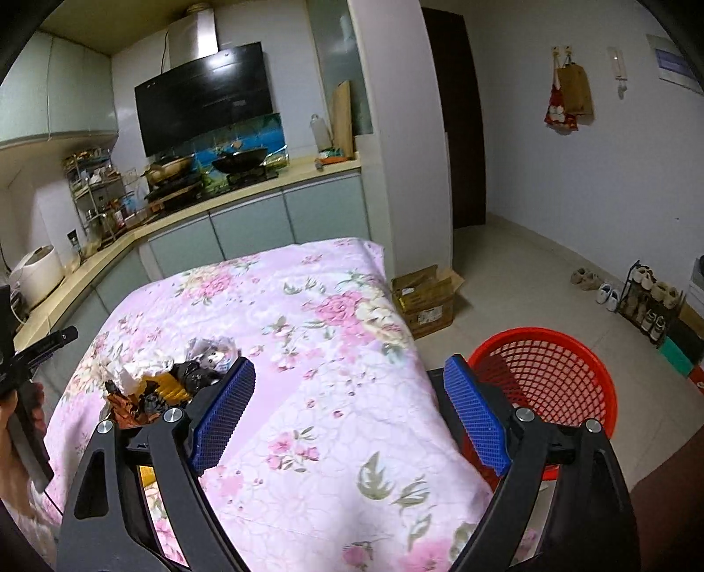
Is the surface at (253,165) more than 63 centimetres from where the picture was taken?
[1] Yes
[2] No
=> 1
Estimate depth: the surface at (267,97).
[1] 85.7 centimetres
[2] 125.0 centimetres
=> 2
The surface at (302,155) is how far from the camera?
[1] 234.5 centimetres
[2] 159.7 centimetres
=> 2
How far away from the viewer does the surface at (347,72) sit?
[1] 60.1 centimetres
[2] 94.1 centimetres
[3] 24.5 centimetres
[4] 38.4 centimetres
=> 2
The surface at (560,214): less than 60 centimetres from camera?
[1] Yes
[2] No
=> 2
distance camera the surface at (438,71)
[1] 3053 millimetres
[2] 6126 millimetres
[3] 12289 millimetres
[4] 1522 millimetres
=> 4
